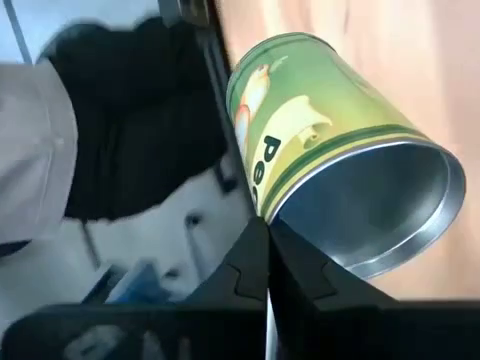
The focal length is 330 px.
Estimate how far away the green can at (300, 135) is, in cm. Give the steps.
Real size: about 11.1 cm
Opposite edges: (232, 75), (425, 246)
Size in the image = sqrt((425 - 232)^2 + (246 - 75)^2) = 258 px
Distance from the camera = focal length * real size / size in the image = 330 * 11.1 / 258 = 14.2 cm
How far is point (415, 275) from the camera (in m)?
0.32
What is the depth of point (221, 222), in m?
1.31
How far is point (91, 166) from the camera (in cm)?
57.1
